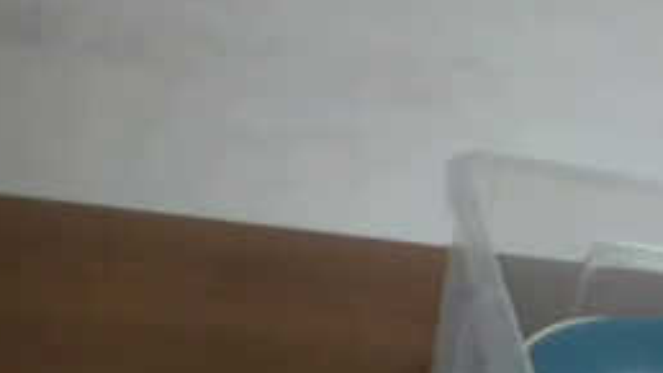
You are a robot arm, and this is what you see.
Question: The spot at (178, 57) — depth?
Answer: 591 mm

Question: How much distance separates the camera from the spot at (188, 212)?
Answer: 635 mm

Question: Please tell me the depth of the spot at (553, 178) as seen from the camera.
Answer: 461 mm

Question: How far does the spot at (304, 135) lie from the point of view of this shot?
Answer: 619 mm

